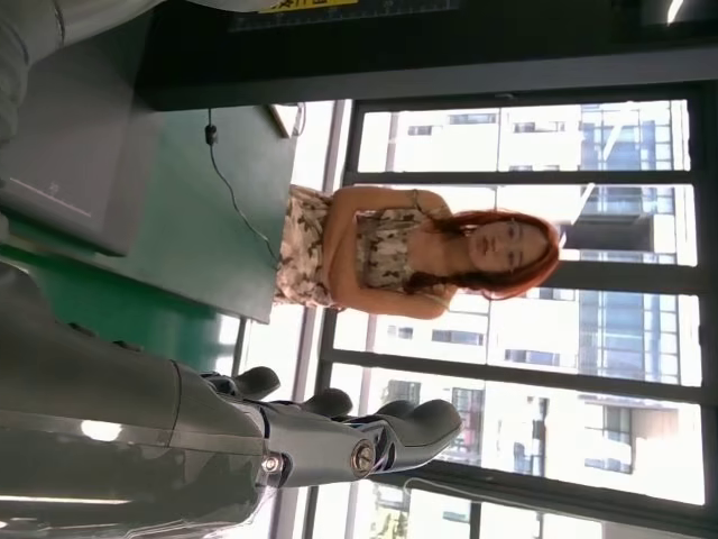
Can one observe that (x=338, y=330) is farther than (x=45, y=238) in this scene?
Yes

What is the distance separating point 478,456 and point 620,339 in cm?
104.5

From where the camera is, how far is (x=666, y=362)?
8.809ft

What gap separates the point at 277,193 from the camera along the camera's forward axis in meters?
0.809

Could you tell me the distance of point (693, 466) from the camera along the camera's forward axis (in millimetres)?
2519

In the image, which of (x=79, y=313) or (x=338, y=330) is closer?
(x=79, y=313)

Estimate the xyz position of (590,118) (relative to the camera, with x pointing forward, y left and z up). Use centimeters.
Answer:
(318.5, -148.4, 97.0)

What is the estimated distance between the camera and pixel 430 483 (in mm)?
2767

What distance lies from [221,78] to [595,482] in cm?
292.7

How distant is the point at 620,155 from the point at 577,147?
25.4 cm

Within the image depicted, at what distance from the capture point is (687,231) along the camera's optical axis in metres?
2.803

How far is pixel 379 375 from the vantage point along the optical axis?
3.173m

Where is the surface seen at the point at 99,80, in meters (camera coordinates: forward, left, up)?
(0.392, 0.218, 0.159)

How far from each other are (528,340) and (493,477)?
2.679 ft

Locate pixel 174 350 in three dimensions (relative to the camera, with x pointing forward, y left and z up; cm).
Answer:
(59.9, 23.5, -10.3)

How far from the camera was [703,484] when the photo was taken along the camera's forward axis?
2470mm

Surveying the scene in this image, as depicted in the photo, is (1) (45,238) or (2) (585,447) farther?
(2) (585,447)

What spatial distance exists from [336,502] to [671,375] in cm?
203.0

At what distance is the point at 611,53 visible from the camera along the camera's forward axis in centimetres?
33.3

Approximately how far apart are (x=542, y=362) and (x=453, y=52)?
2812 mm

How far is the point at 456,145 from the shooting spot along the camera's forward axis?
343.0 centimetres
